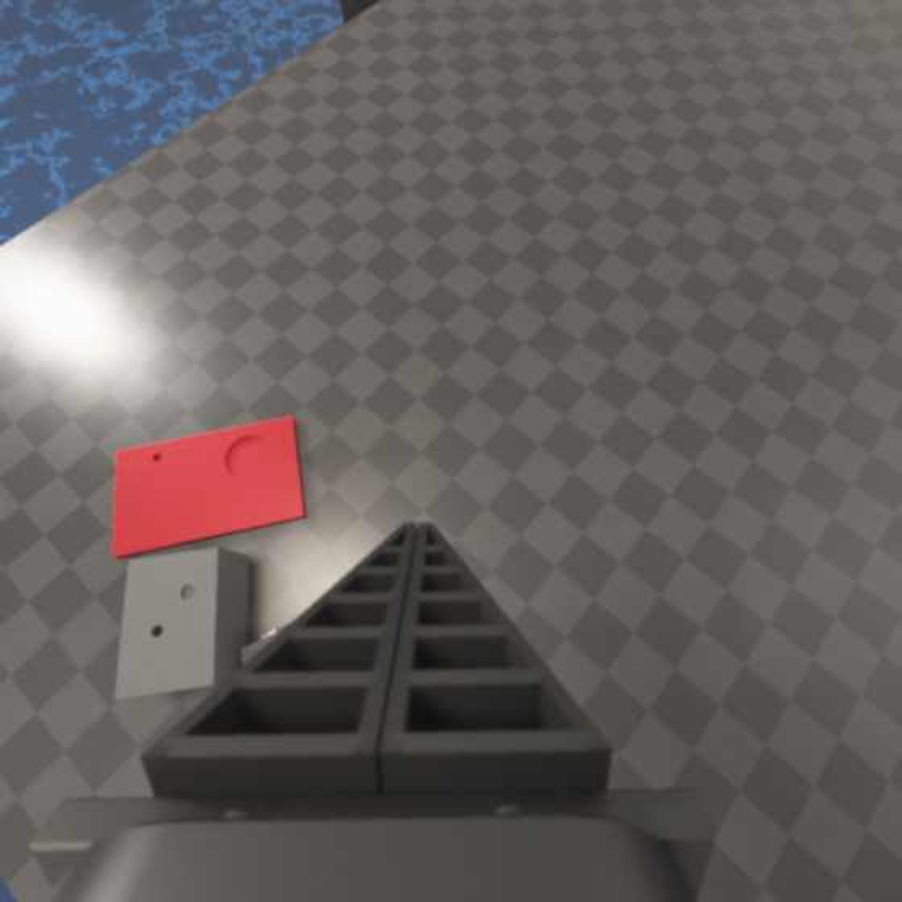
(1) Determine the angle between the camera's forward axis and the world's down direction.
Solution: Approximately 20 deg.
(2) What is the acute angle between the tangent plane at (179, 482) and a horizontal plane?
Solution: Approximately 0 deg.
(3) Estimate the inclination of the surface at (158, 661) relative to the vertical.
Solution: Approximately 90 deg.
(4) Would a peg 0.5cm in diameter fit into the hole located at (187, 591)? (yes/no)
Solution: Yes.
